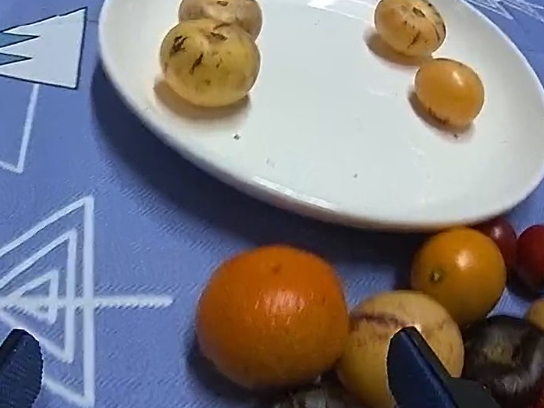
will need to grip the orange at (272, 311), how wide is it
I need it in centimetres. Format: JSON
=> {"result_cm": 4.6}
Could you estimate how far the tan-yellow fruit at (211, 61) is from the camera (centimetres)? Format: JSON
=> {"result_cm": 19.8}
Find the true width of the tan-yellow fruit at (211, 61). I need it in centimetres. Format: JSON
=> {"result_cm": 4.4}
